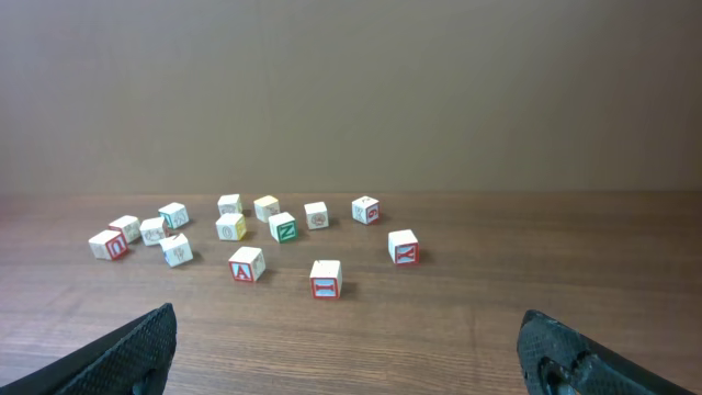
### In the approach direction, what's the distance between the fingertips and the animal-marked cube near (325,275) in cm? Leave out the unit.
23.6

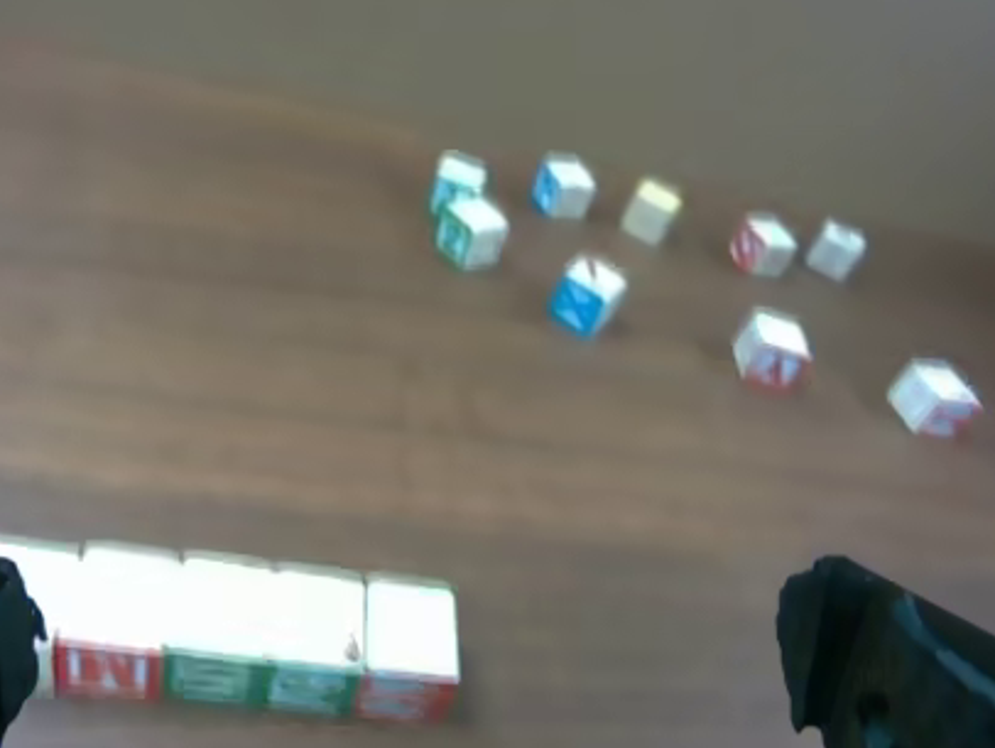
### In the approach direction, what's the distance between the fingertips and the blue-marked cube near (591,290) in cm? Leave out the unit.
33.9

